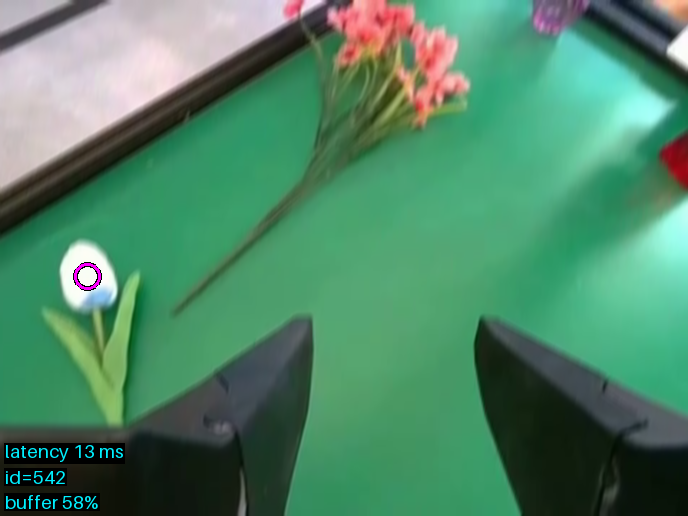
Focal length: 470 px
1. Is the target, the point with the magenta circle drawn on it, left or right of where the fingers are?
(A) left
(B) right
A
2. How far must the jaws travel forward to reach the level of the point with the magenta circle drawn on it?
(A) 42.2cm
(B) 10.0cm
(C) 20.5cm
C
